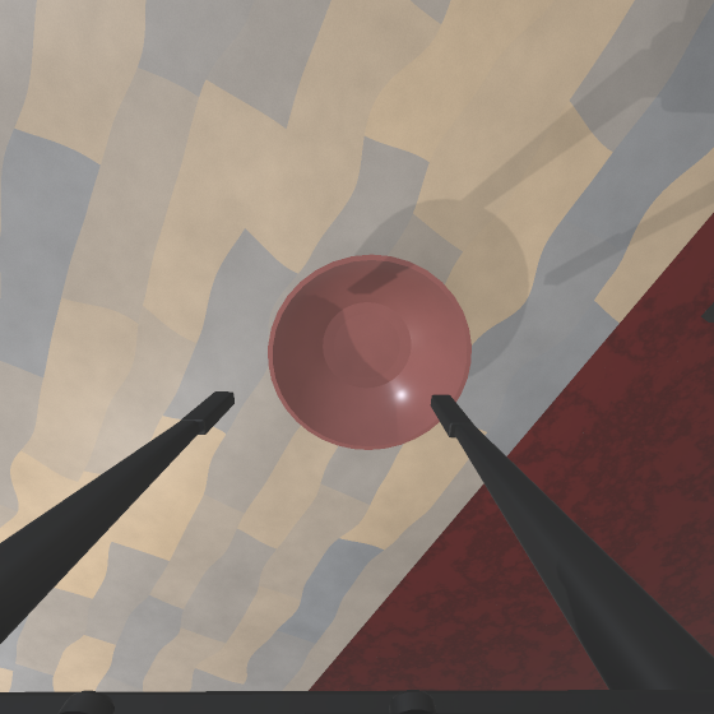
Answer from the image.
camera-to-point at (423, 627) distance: 1.4 m
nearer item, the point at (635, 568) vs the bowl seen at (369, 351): the bowl seen at (369, 351)
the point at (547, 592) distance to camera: 1.4 m
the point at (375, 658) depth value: 1.5 m
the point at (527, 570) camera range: 1.3 m
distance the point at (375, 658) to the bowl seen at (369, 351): 2.1 m
